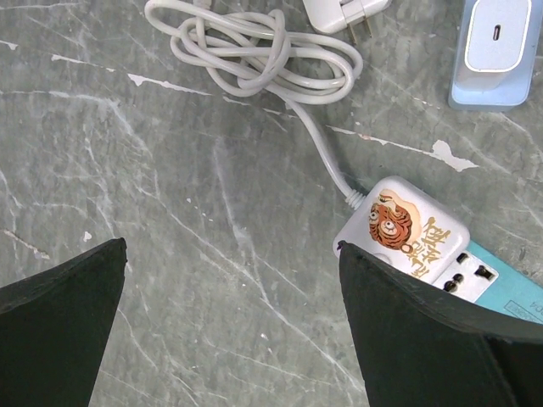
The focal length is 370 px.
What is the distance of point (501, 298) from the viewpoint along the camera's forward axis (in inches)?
9.71

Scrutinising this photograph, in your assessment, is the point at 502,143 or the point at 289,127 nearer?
the point at 502,143

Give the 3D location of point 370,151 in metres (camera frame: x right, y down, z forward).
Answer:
(0.078, -0.042, 0.299)

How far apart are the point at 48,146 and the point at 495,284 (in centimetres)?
45.0

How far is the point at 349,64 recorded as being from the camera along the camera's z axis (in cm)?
28.8

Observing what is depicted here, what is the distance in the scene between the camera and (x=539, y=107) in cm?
26.4

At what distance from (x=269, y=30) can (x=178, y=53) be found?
0.085 m

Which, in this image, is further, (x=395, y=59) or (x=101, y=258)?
(x=395, y=59)

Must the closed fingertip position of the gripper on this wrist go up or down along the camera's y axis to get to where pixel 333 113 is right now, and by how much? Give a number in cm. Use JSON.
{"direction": "up", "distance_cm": 9.3}

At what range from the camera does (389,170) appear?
294 mm

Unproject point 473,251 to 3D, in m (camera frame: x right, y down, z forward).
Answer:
(0.134, 0.032, 0.253)

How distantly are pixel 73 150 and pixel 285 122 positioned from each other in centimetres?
24.5

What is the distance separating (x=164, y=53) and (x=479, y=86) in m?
0.274

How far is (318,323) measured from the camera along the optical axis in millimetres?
315

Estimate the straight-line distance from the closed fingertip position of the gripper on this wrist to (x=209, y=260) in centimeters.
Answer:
20.5

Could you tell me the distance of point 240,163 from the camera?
0.333 m

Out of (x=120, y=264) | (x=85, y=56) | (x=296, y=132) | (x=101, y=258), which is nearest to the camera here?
(x=101, y=258)

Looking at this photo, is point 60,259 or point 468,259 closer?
point 468,259

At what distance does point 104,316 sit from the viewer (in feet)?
0.411

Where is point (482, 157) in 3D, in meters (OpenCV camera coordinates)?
(0.152, -0.034, 0.275)

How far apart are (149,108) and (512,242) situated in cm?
33.2

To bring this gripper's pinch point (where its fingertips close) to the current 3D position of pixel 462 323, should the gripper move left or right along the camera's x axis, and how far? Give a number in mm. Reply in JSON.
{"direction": "right", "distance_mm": 54}

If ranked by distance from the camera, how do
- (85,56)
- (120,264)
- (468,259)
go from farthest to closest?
(85,56)
(468,259)
(120,264)

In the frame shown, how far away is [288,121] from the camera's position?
1.044 feet

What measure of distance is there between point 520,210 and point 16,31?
1.793 ft

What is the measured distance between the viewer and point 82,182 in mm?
391

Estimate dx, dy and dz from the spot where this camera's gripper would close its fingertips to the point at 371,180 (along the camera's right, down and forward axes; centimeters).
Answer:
(9.6, -3.7, 15.0)
